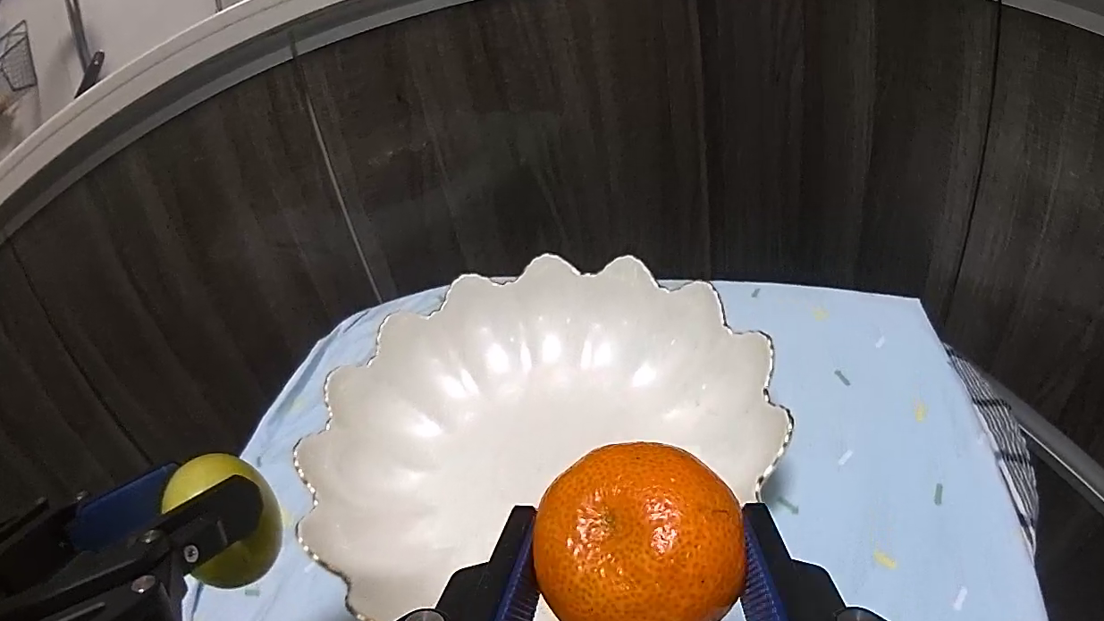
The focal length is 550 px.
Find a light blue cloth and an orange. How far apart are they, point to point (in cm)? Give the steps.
Light blue cloth: pixel (885, 490), depth: about 30.0 cm
Orange: pixel (636, 526), depth: about 9.5 cm
Difference across the image: about 15.4 cm
Depth difference = 30.0 - 9.5 = 20.5 cm
Distance = sqrt(difference across the image^2 + depth difference^2) = sqrt(15.4^2 + 20.5^2) = 25.6 cm
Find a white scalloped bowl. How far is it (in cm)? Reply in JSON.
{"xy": [483, 398], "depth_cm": 38.4}
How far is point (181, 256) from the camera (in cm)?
41.7
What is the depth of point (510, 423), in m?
0.37
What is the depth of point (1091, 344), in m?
0.30
